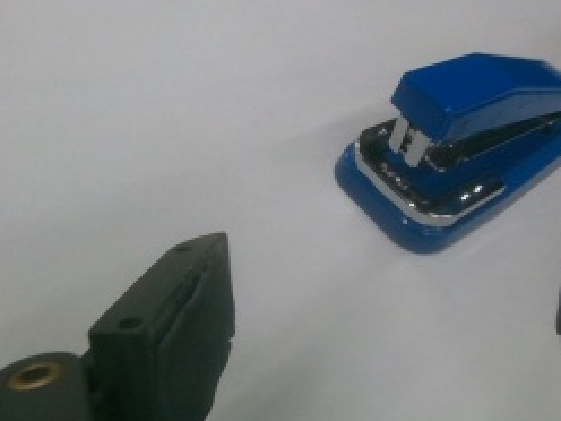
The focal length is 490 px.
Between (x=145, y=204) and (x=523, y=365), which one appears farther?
(x=145, y=204)

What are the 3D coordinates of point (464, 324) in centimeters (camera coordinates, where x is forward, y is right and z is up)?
(16.6, 6.6, -4.1)

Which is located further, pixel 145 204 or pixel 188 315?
pixel 145 204

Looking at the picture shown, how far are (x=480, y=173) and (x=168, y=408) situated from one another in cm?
16.6

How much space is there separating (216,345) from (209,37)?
0.206m

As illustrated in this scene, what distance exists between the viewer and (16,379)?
2.62 inches

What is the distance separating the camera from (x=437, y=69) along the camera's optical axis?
6.59 inches

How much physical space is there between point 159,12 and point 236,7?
0.137 ft

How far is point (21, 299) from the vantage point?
0.514 ft

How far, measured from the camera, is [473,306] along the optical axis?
171mm

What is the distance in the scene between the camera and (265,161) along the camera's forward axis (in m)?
0.207

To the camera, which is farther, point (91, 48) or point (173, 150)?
point (91, 48)

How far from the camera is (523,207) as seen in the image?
0.209 metres

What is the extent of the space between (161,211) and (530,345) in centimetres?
14.1

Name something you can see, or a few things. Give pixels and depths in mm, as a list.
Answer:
- stapler (462,155): 186 mm

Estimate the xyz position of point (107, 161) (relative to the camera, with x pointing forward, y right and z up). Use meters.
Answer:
(0.197, -0.064, 0.018)

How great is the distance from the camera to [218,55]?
251mm

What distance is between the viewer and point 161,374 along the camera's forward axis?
2.74 inches
